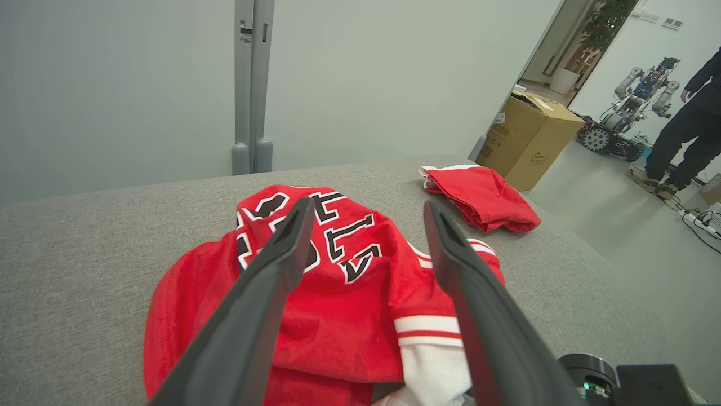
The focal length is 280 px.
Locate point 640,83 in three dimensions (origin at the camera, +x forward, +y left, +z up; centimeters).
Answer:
(249.4, -270.8, 106.6)

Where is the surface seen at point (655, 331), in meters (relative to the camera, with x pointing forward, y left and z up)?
(0.358, -0.417, -0.194)

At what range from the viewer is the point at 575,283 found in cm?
38.0

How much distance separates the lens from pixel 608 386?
0.542 ft

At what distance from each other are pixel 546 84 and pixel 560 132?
11.143 ft

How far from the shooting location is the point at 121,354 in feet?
0.580

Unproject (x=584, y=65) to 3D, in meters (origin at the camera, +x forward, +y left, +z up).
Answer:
(3.424, -2.923, 1.657)

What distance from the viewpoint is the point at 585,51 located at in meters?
3.407

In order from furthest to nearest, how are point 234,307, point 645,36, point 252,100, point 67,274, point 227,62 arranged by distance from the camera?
point 645,36
point 252,100
point 227,62
point 67,274
point 234,307

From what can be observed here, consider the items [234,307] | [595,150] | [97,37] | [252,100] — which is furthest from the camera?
[595,150]

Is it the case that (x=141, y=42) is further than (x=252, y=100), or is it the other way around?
(x=252, y=100)

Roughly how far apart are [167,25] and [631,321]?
83.6cm

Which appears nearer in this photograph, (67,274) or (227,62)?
(67,274)

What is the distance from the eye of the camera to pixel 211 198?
1.049 feet

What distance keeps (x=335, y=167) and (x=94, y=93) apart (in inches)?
16.68

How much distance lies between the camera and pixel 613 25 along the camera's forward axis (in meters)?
3.170

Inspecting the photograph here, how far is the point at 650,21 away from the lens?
9.203 ft

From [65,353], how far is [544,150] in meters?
1.474

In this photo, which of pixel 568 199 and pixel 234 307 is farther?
pixel 568 199

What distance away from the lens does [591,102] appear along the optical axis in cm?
322.8

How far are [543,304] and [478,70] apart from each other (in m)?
0.811

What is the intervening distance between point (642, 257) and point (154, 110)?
6.715ft

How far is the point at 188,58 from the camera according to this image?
0.488 m
